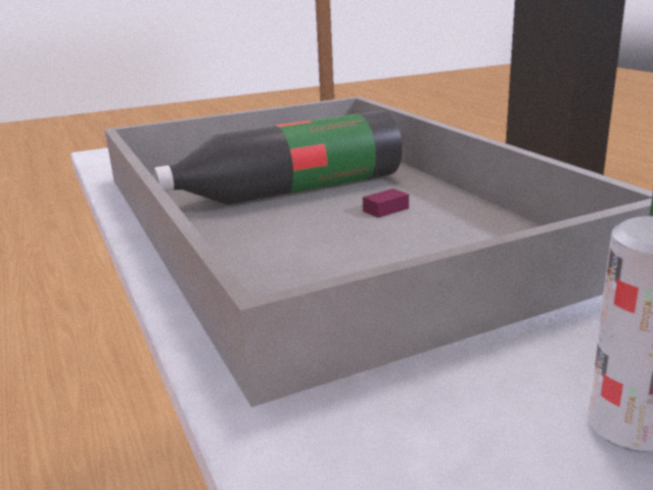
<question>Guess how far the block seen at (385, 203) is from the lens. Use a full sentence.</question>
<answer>In camera coordinates, the block seen at (385, 203) has a depth of 758 millimeters.</answer>
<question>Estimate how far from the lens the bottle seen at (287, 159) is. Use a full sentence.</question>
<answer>The bottle seen at (287, 159) sits 800 millimeters from the camera.</answer>
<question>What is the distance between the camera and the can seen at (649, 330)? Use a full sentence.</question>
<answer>From the lens, the can seen at (649, 330) is about 352 millimeters away.</answer>
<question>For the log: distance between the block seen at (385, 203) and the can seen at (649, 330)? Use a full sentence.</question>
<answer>The straight-line distance between the block seen at (385, 203) and the can seen at (649, 330) is 431 millimeters.</answer>
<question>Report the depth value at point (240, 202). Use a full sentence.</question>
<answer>The distance between the lens and point (240, 202) is 814 millimeters.</answer>
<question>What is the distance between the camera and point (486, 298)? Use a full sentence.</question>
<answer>From where the picture was taken, point (486, 298) is about 509 millimeters away.</answer>
